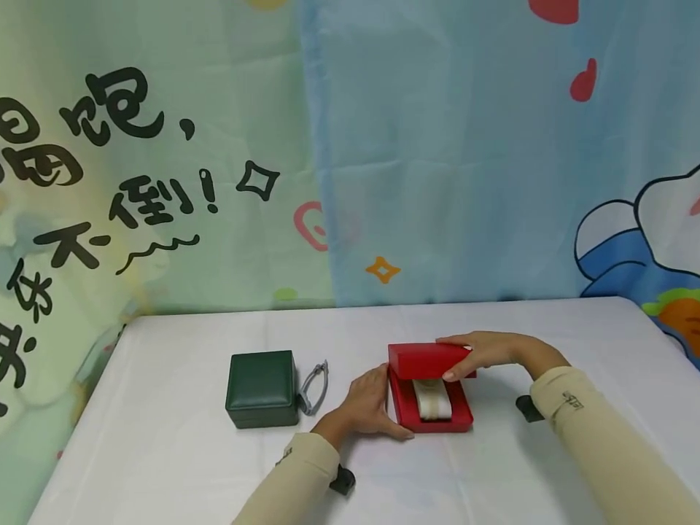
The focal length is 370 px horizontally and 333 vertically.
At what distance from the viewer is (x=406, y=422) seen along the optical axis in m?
0.564

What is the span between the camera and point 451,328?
0.731 m

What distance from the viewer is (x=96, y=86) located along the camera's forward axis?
44.5cm

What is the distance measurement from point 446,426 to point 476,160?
41.8cm

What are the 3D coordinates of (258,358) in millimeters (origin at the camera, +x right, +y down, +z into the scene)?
(-150, 175, 596)

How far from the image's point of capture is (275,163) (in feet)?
1.800

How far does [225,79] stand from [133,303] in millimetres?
519

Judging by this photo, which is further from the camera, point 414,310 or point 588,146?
point 414,310

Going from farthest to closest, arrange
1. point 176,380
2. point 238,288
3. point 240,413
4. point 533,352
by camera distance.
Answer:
1. point 238,288
2. point 176,380
3. point 240,413
4. point 533,352

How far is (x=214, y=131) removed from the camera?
0.499 meters

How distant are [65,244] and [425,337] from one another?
0.655 metres

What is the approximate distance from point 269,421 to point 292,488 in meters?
0.158

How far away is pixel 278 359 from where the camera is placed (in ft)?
1.954

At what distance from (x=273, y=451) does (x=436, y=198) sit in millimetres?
491

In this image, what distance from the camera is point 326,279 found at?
729 mm

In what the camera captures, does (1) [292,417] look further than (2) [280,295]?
No

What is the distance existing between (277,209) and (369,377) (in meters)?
0.341

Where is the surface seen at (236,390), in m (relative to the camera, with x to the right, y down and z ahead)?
(-0.174, 0.218, 0.549)

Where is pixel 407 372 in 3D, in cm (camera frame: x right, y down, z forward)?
(7.8, 17.1, 53.8)

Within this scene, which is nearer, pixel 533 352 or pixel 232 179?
pixel 533 352

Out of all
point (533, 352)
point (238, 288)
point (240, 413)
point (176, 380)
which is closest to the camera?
point (533, 352)

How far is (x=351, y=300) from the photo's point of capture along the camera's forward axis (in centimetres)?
77.5

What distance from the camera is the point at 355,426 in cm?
52.1
